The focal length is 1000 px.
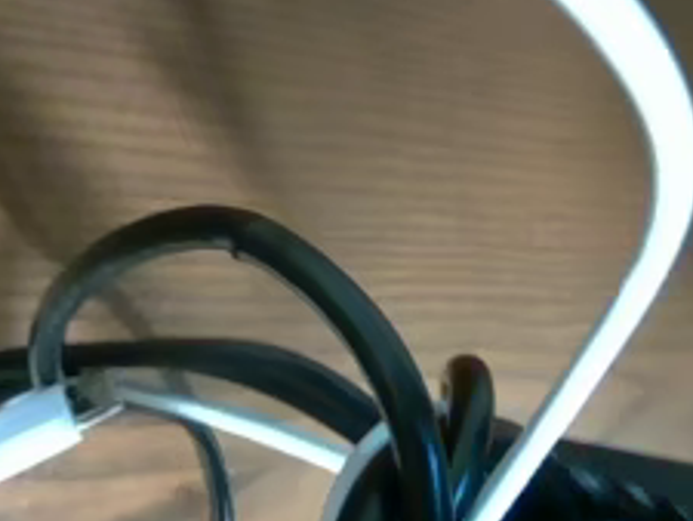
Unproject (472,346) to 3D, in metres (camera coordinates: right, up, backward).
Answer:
(0.041, -0.028, -0.323)

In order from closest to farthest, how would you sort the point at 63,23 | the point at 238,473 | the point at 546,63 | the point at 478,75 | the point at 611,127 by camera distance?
the point at 63,23 → the point at 238,473 → the point at 478,75 → the point at 546,63 → the point at 611,127

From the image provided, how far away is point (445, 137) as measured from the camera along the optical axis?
0.973ft

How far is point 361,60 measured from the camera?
0.885 ft

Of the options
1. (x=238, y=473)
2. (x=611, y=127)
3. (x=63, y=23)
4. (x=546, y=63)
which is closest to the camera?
(x=63, y=23)

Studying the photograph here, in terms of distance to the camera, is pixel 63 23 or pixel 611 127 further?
pixel 611 127

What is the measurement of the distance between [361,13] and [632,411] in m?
0.22

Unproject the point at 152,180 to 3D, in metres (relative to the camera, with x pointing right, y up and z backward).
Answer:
(-0.044, 0.018, -0.232)

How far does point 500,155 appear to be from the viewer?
0.32 m

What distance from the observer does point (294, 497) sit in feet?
0.92

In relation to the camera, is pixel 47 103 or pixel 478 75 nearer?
pixel 47 103

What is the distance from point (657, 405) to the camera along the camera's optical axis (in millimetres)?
412

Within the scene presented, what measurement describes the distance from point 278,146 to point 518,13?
0.10 meters

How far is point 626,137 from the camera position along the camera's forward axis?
0.36 m

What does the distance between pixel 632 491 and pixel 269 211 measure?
0.15 meters

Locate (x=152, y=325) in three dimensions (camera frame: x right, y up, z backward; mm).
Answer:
(-45, -15, -237)

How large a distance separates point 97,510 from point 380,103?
12.9cm

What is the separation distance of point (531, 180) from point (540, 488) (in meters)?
0.21

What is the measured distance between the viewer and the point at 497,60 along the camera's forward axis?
1.008 ft

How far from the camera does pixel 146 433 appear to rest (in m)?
0.24

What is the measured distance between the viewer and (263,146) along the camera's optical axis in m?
0.25

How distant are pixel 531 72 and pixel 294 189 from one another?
10.1 cm

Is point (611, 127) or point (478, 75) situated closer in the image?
point (478, 75)
